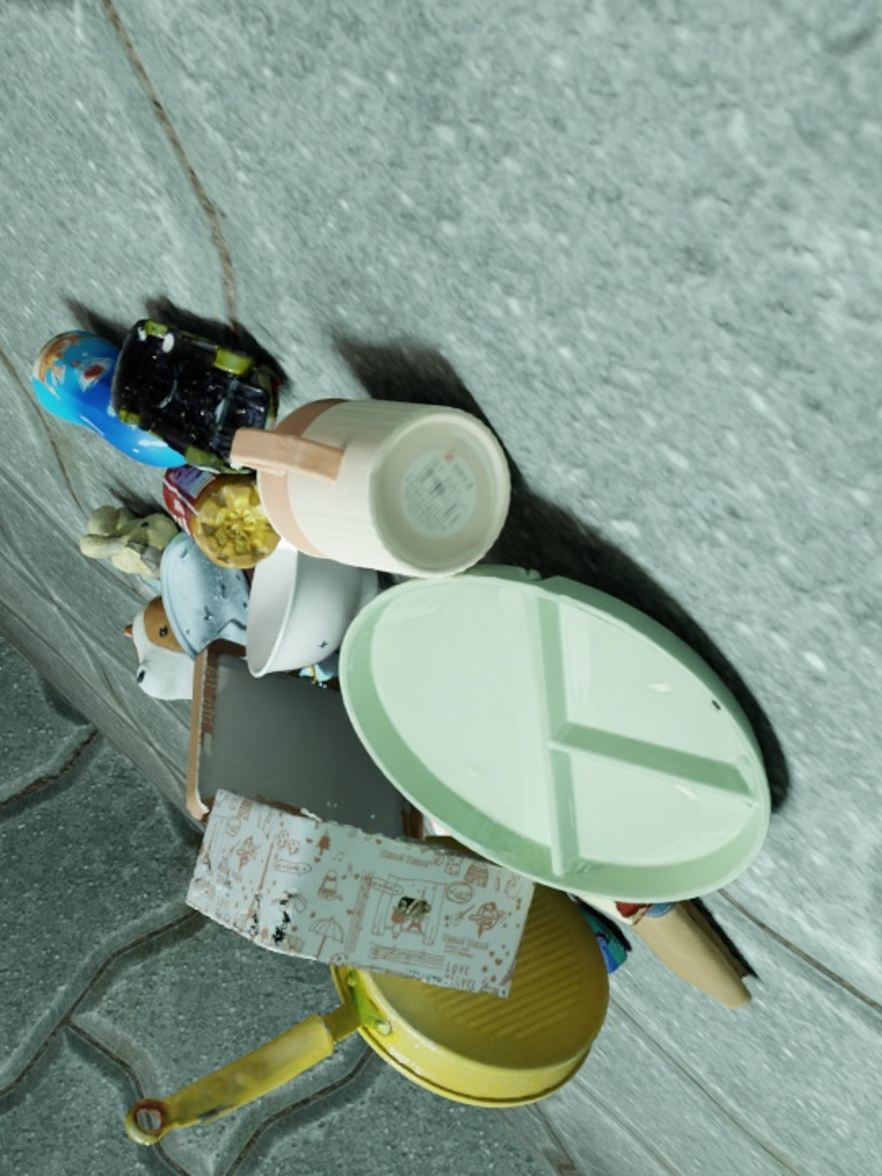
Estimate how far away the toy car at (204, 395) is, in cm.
89.0
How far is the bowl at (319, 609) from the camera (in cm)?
95.8
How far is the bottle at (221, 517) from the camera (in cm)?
100.1
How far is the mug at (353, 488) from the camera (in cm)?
71.2
